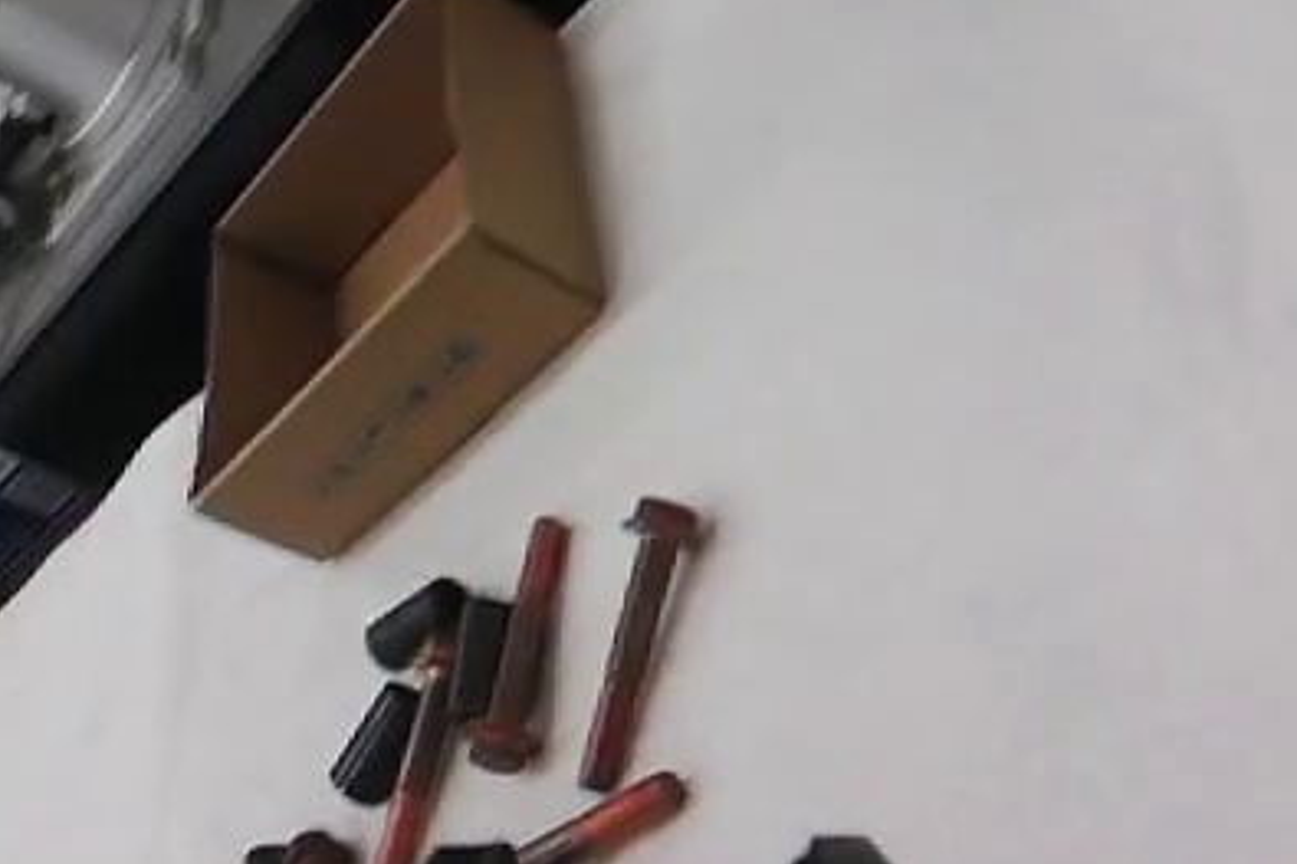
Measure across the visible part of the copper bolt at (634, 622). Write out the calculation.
Physical span ≈ 6.9 cm
Endpoints: (581, 787), (673, 503)
Apparent span = √((673 - 581)² + (787 - 503)²) = 299 px
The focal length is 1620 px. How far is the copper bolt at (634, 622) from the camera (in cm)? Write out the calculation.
Distance from the camera = focal length · physical span / apparent span = 1620 · 6.9 / 299 = 37.4 cm
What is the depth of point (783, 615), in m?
0.349
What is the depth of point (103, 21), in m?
0.734
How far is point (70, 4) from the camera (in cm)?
72.4
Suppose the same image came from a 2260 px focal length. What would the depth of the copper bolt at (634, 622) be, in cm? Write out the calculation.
Distance from the camera = focal length · physical span / apparent span = 2260 · 6.9 / 299 = 52.2 cm
